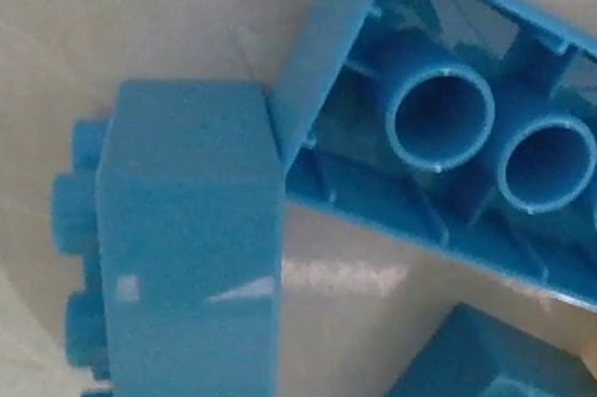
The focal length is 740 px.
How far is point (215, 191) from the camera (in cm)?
7.4
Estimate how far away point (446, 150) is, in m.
0.087
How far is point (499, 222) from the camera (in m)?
0.103
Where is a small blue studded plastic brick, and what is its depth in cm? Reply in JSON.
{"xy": [168, 202], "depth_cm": 7.4}
